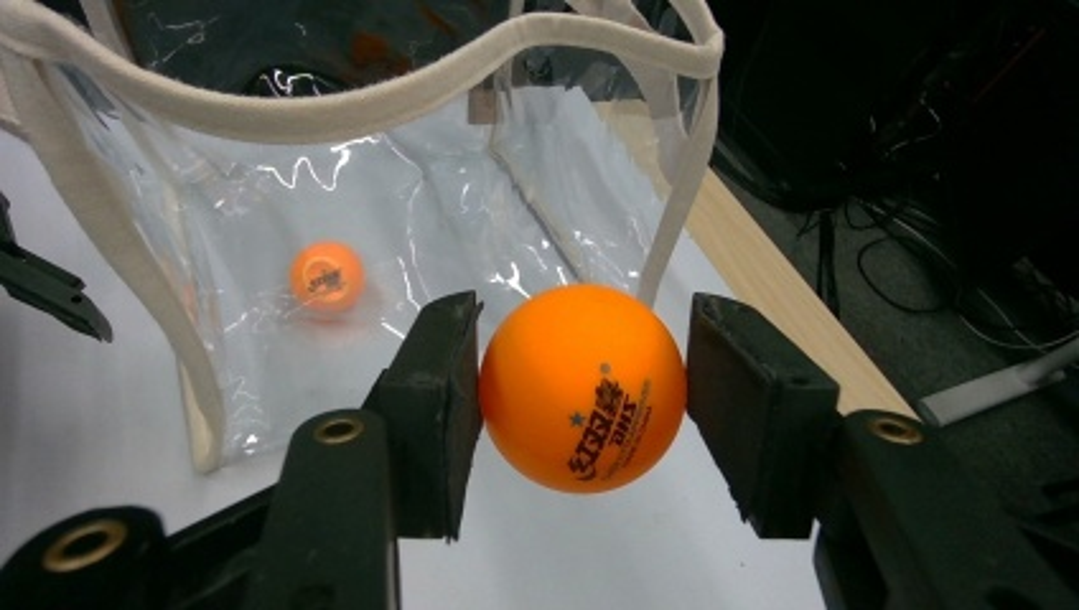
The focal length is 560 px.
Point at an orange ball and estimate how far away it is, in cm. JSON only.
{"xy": [581, 372], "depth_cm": 7.6}
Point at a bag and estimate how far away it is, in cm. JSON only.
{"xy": [489, 151], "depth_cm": 43.6}
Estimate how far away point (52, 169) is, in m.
0.126
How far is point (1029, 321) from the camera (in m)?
1.443
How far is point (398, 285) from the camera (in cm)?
34.4
